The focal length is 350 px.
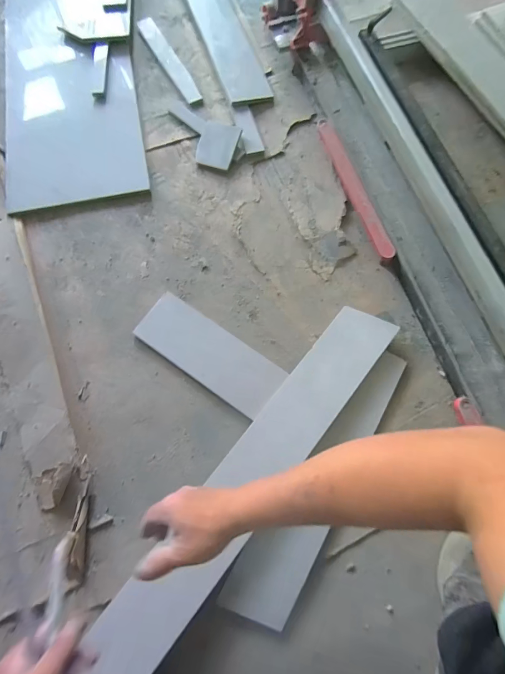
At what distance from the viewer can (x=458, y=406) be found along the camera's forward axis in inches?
21.79

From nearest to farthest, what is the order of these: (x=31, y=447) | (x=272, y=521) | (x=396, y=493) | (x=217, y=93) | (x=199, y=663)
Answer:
(x=396, y=493) → (x=272, y=521) → (x=199, y=663) → (x=31, y=447) → (x=217, y=93)

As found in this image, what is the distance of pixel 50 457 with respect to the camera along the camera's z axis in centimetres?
54.6

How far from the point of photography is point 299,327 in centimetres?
63.2

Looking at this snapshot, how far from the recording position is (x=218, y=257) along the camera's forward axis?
67.4cm

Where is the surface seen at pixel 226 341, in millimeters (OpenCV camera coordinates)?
(-47, 9, 624)

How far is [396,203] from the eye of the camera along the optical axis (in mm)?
649

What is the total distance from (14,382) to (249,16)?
3.294 feet

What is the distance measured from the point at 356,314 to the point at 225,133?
0.472 meters

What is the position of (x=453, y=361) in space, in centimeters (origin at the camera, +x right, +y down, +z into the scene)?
(33.3, 4.0, 57.5)

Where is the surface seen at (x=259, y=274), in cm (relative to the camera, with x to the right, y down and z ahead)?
(1.3, -11.9, 66.2)

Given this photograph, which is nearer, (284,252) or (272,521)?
(272,521)

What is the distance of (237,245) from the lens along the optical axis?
682 mm

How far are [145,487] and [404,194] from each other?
2.253 feet

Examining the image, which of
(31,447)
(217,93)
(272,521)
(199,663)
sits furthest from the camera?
(217,93)

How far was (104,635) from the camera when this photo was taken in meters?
0.486

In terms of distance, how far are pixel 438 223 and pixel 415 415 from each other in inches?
12.26

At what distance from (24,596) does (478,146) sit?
117.1cm

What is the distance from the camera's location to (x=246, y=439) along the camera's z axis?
56.3 cm

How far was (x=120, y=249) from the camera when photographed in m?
0.693

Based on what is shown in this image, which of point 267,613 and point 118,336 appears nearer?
point 267,613

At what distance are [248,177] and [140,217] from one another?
239 mm

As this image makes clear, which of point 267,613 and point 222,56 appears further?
point 222,56
